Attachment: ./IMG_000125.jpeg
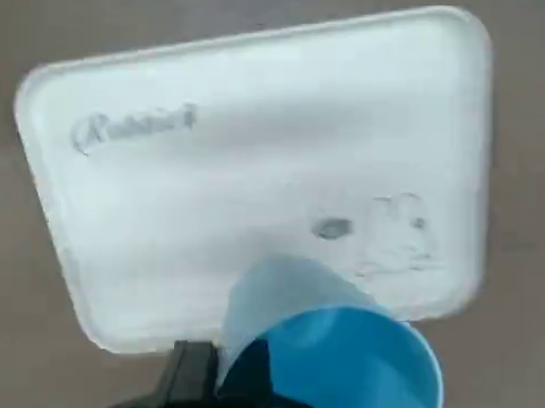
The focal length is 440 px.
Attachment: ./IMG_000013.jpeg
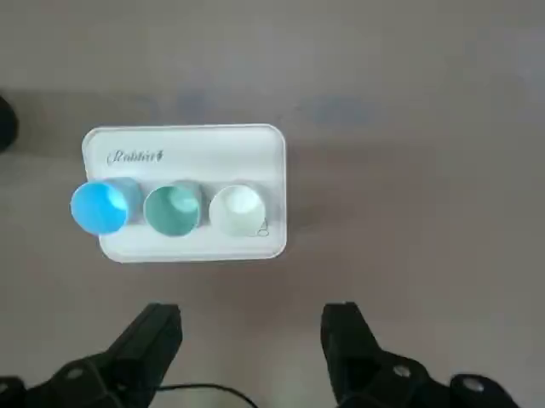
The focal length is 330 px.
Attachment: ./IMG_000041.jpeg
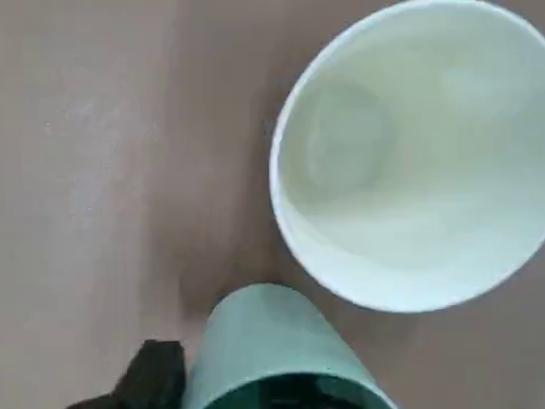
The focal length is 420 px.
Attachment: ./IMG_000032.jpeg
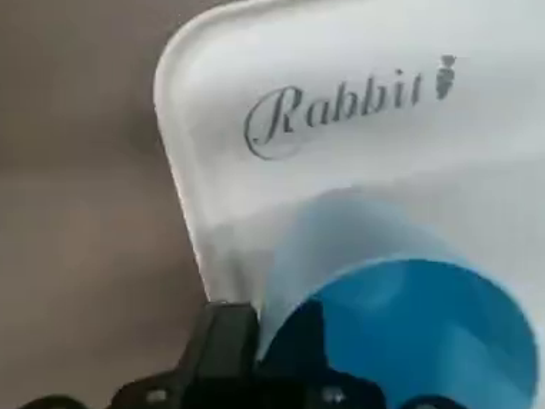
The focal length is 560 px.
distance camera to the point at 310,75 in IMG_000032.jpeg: 8.4 inches
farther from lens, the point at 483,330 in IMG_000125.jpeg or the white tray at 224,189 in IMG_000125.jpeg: the point at 483,330 in IMG_000125.jpeg
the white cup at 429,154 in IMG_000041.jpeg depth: 6.3 inches
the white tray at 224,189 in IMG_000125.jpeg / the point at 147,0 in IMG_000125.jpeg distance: 5.2 inches
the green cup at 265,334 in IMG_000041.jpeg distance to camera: 5.4 inches
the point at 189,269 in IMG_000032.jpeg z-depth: 9.5 inches
